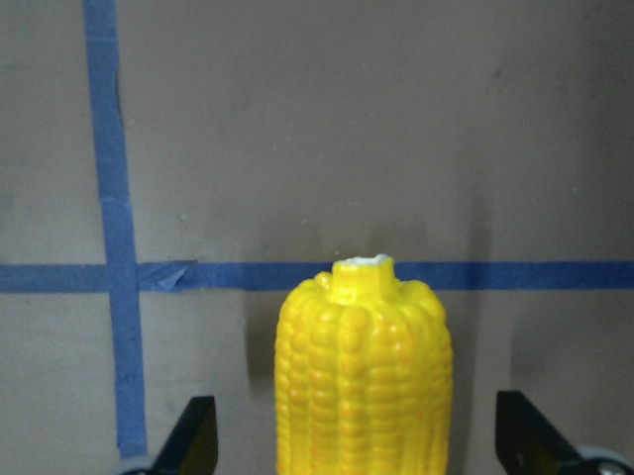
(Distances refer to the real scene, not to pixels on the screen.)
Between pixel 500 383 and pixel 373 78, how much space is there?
0.375 ft

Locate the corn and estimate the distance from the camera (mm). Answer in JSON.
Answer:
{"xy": [364, 376], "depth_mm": 116}

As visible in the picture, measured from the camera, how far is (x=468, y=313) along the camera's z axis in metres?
0.159

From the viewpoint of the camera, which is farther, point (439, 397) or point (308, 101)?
point (308, 101)

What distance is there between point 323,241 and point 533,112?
0.260ft

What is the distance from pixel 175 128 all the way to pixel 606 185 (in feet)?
0.466

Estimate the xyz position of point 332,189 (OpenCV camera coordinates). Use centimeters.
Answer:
(0.5, -1.6, 15.1)

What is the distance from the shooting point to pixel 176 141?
0.485 ft

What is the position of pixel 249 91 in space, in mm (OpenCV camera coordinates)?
(-22, -47, 145)

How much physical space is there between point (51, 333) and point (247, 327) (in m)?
0.068

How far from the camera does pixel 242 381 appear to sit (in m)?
0.163

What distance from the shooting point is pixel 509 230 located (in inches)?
6.05

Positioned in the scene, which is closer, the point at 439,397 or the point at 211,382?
the point at 439,397

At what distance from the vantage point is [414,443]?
0.121 metres

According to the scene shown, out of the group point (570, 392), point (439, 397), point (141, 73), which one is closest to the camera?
point (439, 397)

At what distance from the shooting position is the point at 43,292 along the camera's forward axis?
15.6 centimetres

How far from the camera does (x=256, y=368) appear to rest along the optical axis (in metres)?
0.162

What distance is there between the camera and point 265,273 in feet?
0.511
